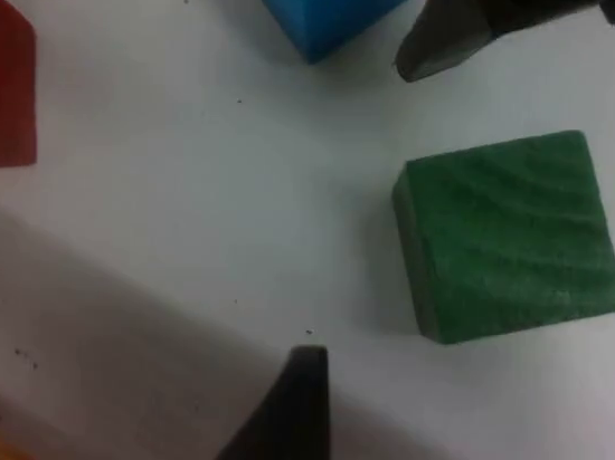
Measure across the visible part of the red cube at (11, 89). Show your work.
Actual size ≈ 5.4 cm
Endpoints: (11, 5), (11, 166)
Size in pixels = 166 - 5 = 161 px
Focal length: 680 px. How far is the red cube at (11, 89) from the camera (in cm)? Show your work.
Depth = focal length * actual size / size in pixels = 680 * 5.4 / 161 = 22.8 cm
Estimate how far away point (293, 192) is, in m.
0.23
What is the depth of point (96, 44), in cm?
23.6
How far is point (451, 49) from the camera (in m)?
0.17
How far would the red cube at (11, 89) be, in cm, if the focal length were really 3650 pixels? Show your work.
Depth = focal length * actual size / size in pixels = 3650 * 5.4 / 161 = 122.4 cm
